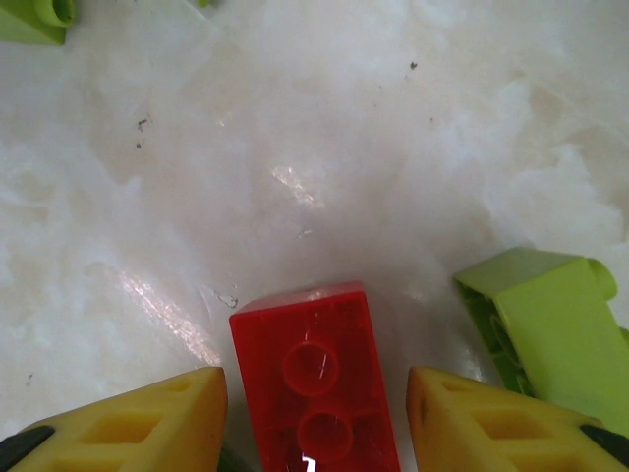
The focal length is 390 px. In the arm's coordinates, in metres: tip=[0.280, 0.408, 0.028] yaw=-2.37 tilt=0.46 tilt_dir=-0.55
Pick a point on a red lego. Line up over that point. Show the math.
Red lego: pixel (314, 379)
Where the gripper would land: (317, 386)
Error right in the picture ≈ -0.001 m
Error up in the picture ≈ 0.004 m
Picture right, in the arm's axes = (cos(yaw), sin(yaw)) = (cos(-2.37), sin(-2.37)) = (-0.717, -0.697)
Picture up, in the arm's axes = (-sin(yaw), cos(yaw)) = (0.697, -0.717)
Move = error right × picture right + error up × picture up = -0.001 × (-0.717, -0.697) + 0.004 × (0.697, -0.717) = (0.004, -0.002) m
Target = tip + move = (0.280, 0.408) + (0.004, -0.002) = (0.284, 0.406) m
Distance to move = √(0.004² + (-0.002)²) = 0.004 m
Already lined up (within 0.02 m)? 0.004 < 0.02, so yes
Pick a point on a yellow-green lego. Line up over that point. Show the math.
Yellow-green lego: pixel (550, 329)
Where the gripper would land: (317, 386)
Error right in the picture ≈ 0.046 m
Error up in the picture ≈ 0.018 m
Picture right, in the arm's axes = (cos(yaw), sin(yaw)) = (cos(-2.37), sin(-2.37)) = (-0.717, -0.697)
Picture up, in the arm's axes = (-sin(yaw), cos(yaw)) = (0.697, -0.717)
Move = error right × picture right + error up × picture up = 0.046 × (-0.717, -0.697) + 0.018 × (0.697, -0.717) = (-0.020, -0.045) m
Target = tip + move = (0.280, 0.408) + (-0.020, -0.045) = (0.260, 0.363) m
Distance to move = √((-0.020)² + (-0.045)²) = 0.049 m
Already lined up (within 0.02 m)? 0.049 ≥ 0.02, so no
